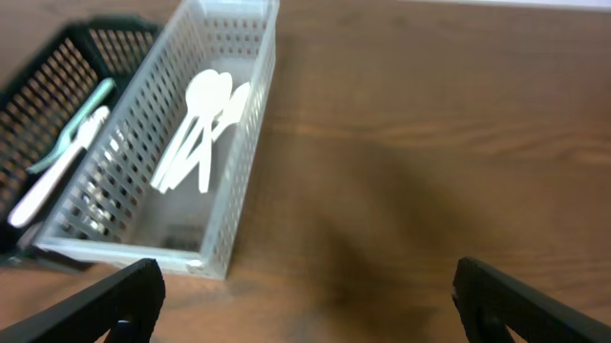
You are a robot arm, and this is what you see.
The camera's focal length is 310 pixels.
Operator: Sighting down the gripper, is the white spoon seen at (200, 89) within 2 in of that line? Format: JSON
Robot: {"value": false}
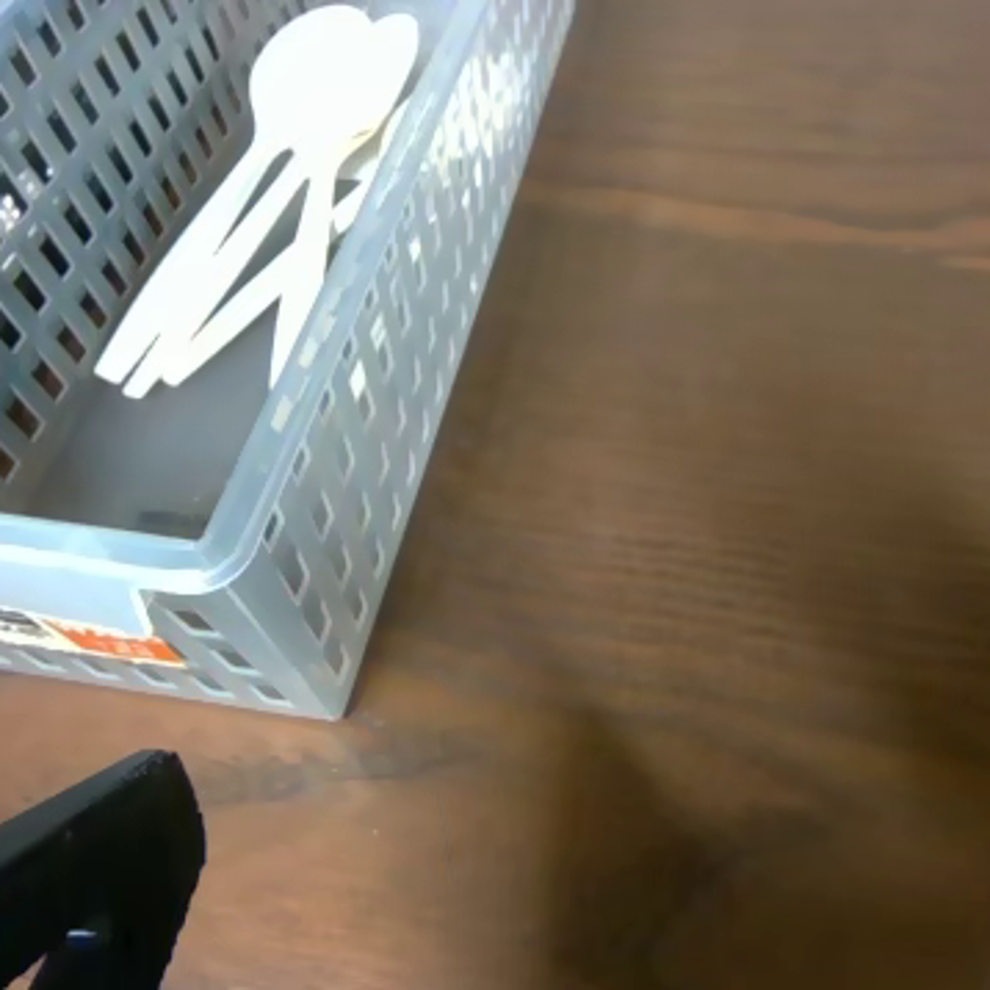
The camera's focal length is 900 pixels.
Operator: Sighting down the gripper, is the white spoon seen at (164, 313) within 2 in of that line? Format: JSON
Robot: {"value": false}
